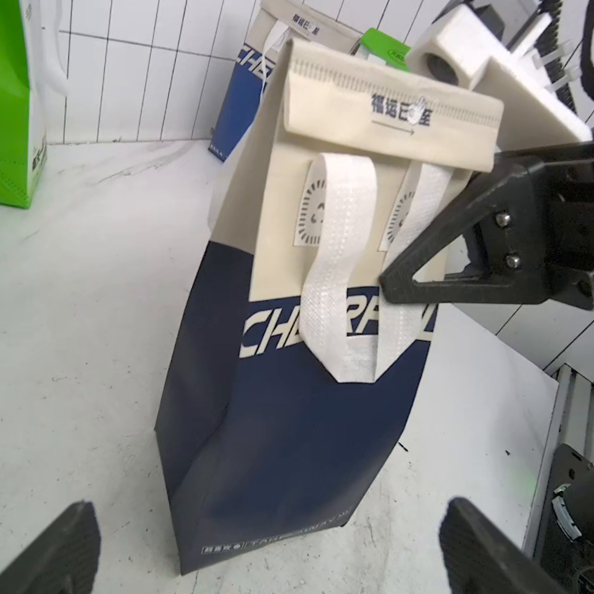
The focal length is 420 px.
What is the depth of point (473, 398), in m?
0.487
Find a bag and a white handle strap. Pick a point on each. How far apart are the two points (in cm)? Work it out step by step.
Bag: at (299, 357), depth ≈ 19.0 cm
White handle strap: at (357, 357), depth ≈ 20.3 cm
Offset across the image ≈ 2.9 cm
Depth offset = 20.3 - 19.0 = 1.3 cm
Straight-line distance = √(offset across the image² + depth offset²) = √(2.9² + 1.3²) = 3.2 cm
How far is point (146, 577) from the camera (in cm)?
24.5
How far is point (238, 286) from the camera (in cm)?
17.1
